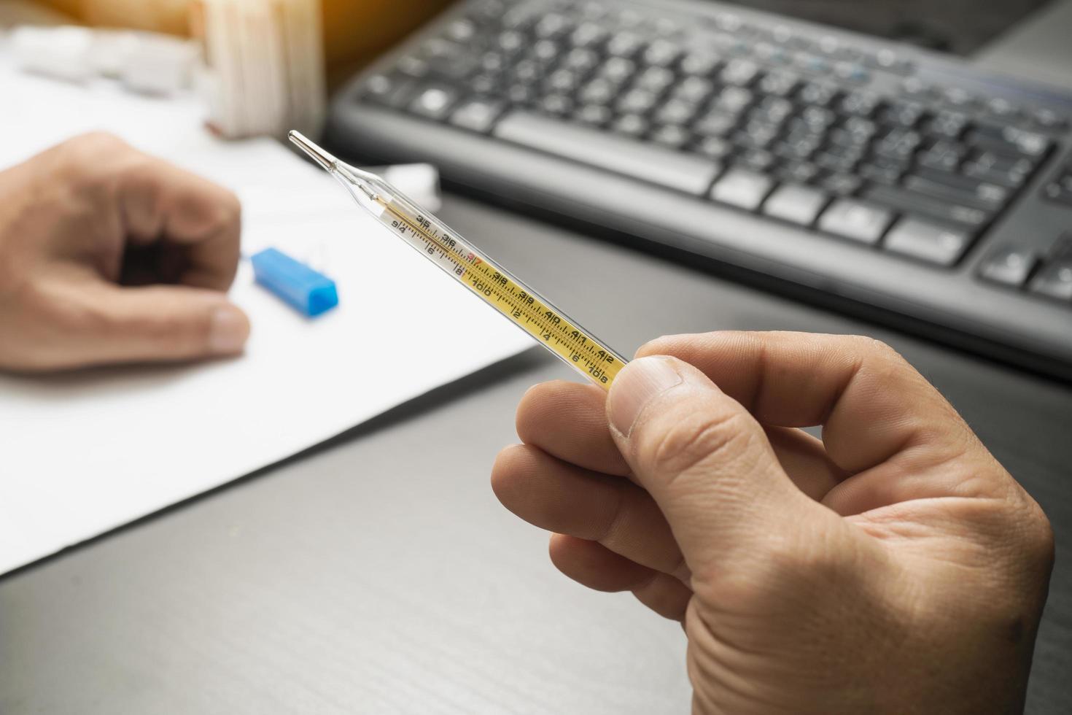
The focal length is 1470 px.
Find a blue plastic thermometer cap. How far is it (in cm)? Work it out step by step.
Pixel: (294, 282)
Edge pixels: (252, 256), (335, 306)
Size in the image = √((335 - 252)² + (306 - 256)²) = 97 px
Physical size ≈ 3.3 cm
Depth = focal length · physical size / size in the image = 1470 · 3.3 / 97 = 50.0 cm
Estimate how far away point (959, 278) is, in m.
0.491
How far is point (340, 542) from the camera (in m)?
0.418
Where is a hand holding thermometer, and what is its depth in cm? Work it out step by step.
Pixel: (473, 270)
Edge pixels: (289, 135), (615, 376)
Size in the image = √((615 - 289)² + (376 - 135)²) = 405 px
Physical size ≈ 11.1 cm
Depth = focal length · physical size / size in the image = 1470 · 11.1 / 405 = 40.3 cm
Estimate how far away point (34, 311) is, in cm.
45.2
